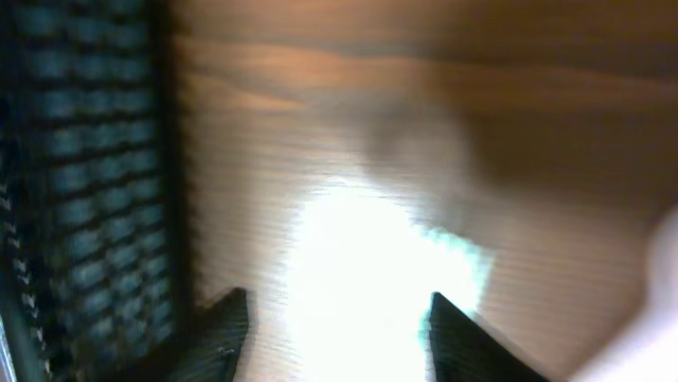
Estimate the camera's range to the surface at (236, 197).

Roughly 16.5 cm from the viewpoint.

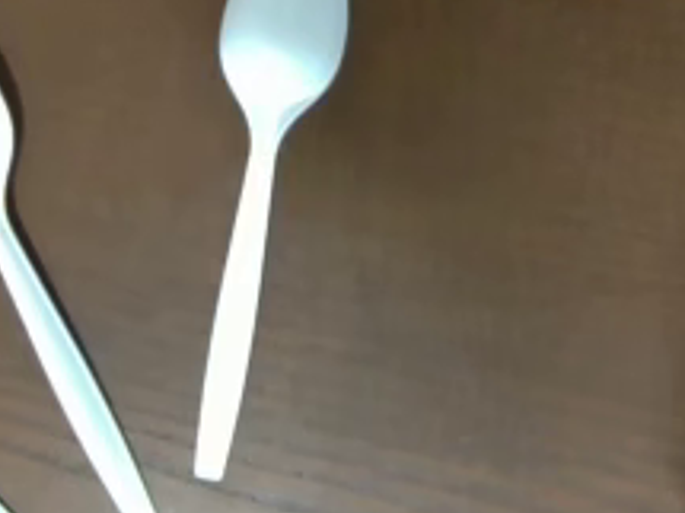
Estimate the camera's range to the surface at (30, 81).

Roughly 31.1 cm from the viewpoint.

